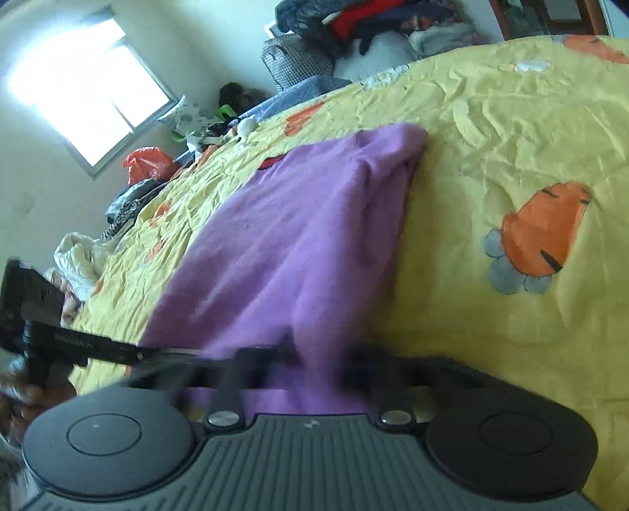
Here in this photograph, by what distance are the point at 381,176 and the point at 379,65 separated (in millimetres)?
1737

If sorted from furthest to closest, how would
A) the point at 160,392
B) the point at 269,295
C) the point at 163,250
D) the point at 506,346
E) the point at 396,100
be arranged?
the point at 163,250 > the point at 396,100 > the point at 269,295 > the point at 506,346 > the point at 160,392

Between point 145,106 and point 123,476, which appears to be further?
point 145,106

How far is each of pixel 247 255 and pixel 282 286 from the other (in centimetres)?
6.0

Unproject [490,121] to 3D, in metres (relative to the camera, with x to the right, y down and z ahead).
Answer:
(0.164, -0.132, 0.212)

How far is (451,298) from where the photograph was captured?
0.139 meters

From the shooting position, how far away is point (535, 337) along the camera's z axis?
0.099m

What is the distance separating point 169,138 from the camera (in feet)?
7.407

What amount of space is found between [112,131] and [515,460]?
2.783 meters

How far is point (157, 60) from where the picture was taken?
2073 millimetres

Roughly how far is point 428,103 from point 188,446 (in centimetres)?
38.3

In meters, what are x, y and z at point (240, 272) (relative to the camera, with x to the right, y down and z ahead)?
(-0.049, 0.005, 0.198)

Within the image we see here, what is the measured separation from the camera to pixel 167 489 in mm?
34

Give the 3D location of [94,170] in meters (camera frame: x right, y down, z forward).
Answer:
(-1.744, -0.754, 1.788)

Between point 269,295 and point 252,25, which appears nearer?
point 269,295

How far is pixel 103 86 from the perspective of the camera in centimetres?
173.5

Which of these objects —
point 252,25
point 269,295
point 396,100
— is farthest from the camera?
point 252,25

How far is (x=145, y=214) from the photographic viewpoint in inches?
29.37

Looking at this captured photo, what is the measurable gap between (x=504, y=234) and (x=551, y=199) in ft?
0.139

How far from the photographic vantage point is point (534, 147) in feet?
0.532

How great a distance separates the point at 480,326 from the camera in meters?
0.120

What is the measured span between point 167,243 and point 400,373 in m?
0.507

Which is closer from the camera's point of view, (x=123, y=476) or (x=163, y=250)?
(x=123, y=476)
